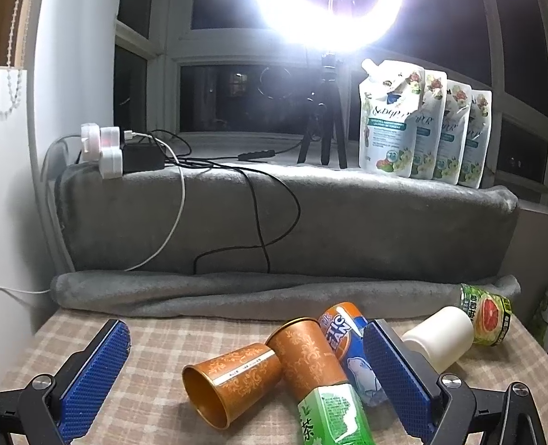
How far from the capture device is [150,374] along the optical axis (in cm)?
26.8

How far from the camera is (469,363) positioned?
0.294 metres

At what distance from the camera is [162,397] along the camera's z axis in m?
0.241

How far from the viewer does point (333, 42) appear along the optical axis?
0.397 meters

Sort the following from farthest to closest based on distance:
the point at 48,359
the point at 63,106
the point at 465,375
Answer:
the point at 63,106
the point at 465,375
the point at 48,359

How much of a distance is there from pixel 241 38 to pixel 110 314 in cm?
101.8

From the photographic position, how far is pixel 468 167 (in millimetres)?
499

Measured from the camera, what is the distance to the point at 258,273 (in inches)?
15.83

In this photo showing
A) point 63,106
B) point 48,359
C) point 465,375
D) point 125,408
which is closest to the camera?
point 125,408

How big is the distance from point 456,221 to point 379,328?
0.402 m

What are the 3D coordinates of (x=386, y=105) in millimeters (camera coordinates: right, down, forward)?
(211, -216, 464)

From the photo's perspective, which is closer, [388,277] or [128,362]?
[128,362]

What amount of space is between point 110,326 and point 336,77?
47.2cm

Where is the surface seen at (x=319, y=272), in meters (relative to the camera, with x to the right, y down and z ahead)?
(0.069, 0.073, 0.414)

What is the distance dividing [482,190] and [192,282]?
20.93 inches

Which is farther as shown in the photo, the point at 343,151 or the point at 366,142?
the point at 366,142

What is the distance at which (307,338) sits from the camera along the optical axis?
0.273 metres

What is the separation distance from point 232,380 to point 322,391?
0.263 feet

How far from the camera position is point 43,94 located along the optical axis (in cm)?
32.1

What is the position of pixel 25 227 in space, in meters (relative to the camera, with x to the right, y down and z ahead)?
(-0.390, 0.001, 0.322)

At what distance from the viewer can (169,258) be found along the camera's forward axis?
0.394 metres

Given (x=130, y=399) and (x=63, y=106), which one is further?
(x=63, y=106)

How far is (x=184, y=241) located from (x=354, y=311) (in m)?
0.245
